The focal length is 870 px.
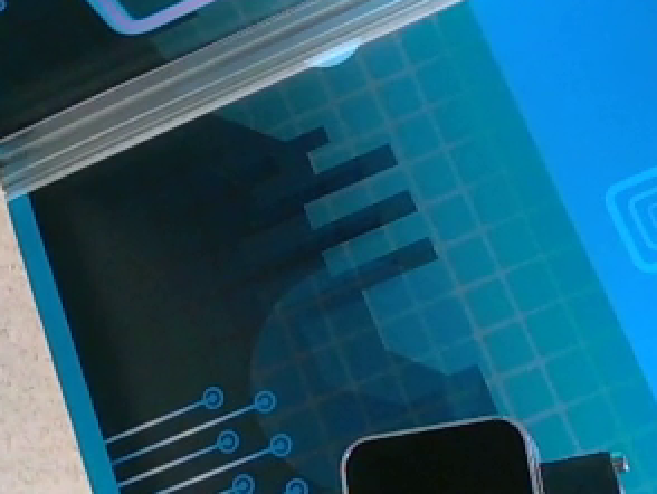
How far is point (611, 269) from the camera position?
2.174 ft

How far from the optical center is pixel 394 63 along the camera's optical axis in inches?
28.89

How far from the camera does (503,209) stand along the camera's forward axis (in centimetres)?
69.0

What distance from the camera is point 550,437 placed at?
0.643 meters

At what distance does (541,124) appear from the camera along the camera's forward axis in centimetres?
69.8

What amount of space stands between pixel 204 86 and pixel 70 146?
127 mm

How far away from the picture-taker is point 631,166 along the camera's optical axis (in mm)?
677

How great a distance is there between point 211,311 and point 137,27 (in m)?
0.231

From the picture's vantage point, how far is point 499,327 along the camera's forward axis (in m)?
0.670

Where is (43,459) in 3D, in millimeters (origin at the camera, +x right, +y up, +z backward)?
(-191, -143, -583)

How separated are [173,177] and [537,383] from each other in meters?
0.347

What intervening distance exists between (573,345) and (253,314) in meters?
0.254

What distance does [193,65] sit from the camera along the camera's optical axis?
73.6 cm

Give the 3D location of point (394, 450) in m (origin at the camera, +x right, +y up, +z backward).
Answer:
(0.015, -0.045, -0.192)

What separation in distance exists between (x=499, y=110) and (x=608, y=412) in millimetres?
253

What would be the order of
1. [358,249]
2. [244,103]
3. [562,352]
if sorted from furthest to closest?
[244,103], [358,249], [562,352]

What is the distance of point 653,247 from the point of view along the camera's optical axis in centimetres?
66.0

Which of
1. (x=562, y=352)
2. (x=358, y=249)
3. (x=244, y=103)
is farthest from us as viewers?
(x=244, y=103)

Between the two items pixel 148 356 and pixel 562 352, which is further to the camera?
pixel 148 356

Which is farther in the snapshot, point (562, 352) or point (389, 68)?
point (389, 68)

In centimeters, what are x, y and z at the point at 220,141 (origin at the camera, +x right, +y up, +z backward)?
(-9.2, 8.9, -74.9)
